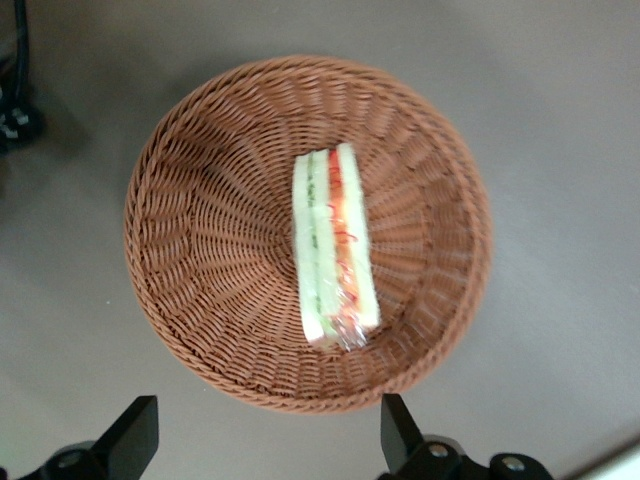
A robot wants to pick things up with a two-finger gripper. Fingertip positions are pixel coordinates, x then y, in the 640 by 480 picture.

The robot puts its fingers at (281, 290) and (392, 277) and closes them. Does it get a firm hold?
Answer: Yes

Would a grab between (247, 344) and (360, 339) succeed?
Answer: No

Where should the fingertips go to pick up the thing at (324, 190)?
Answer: [[287, 287], [385, 280]]

